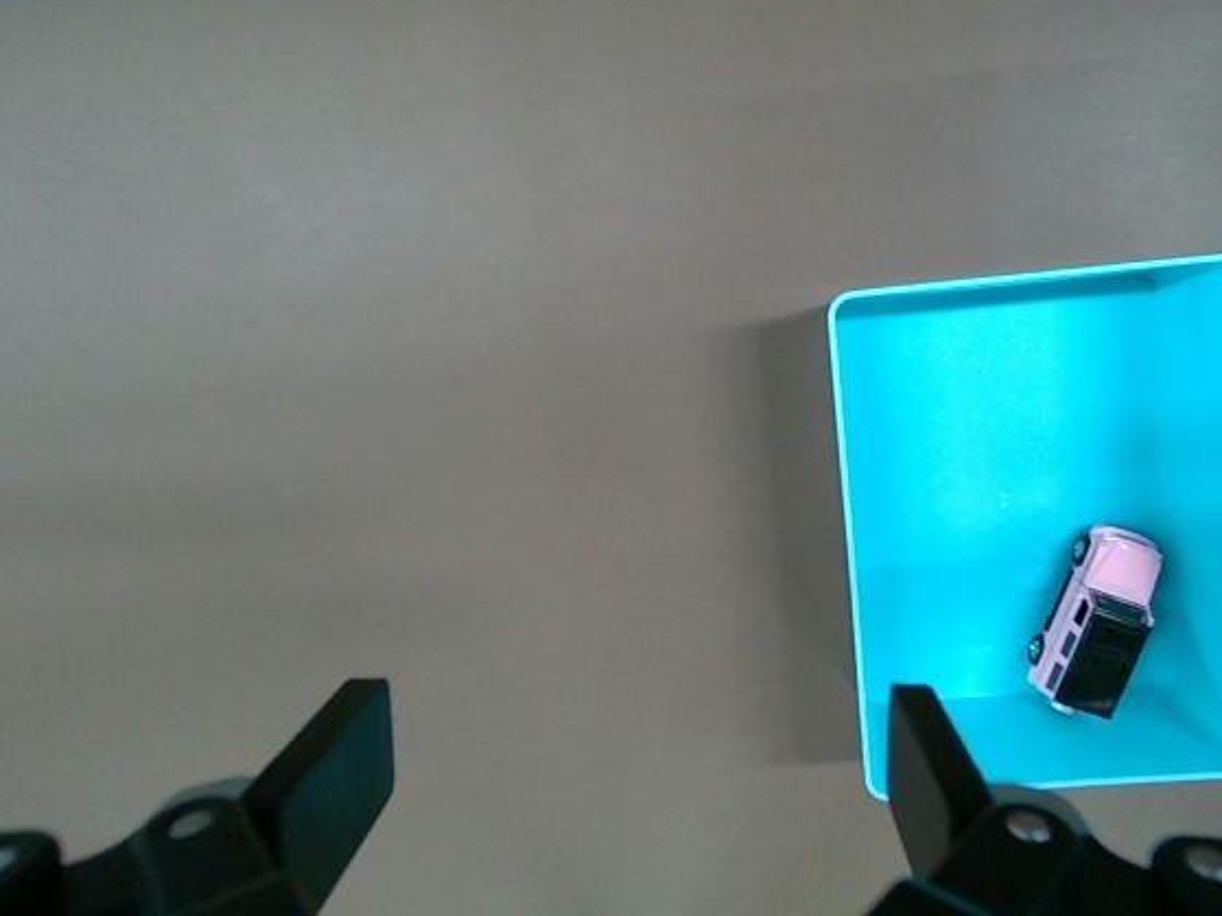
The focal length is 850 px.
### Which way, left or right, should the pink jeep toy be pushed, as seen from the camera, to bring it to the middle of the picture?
left

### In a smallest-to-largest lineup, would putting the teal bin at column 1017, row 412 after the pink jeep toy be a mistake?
no

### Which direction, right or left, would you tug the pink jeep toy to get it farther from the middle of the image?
right

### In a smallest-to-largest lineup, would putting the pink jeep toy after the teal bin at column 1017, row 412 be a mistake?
yes

